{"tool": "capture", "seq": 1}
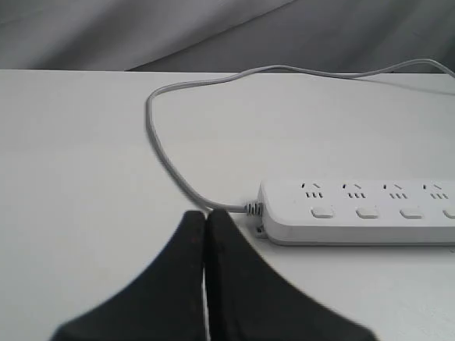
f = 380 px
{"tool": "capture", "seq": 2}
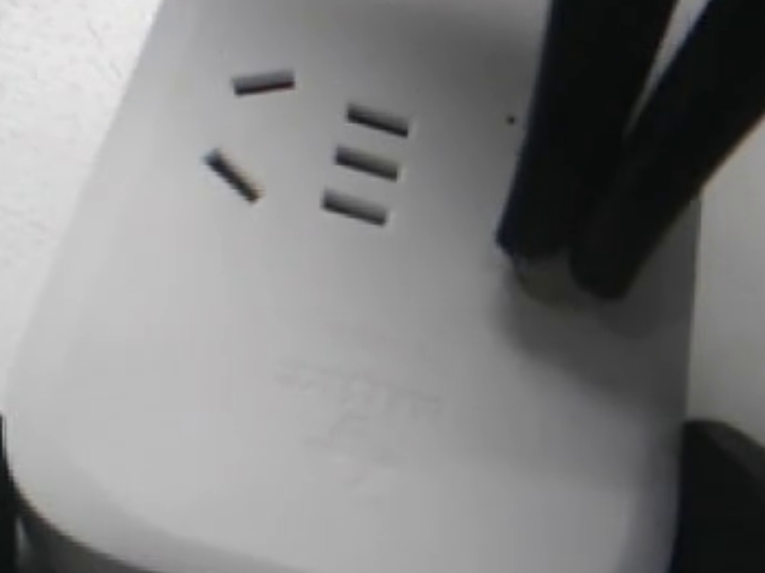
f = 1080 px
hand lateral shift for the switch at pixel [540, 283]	Right: 1.9cm
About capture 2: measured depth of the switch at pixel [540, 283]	10.9cm
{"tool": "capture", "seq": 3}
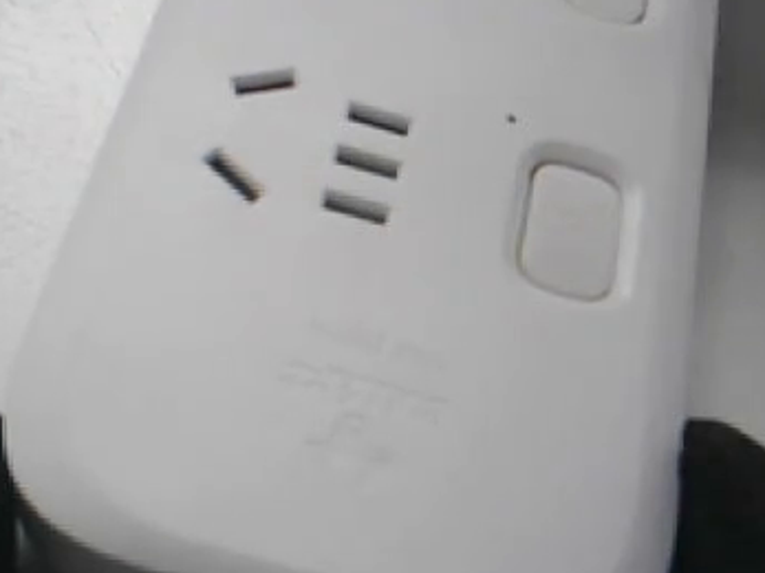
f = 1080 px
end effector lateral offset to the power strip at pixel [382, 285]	Right: 0.3cm
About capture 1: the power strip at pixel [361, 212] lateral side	Right
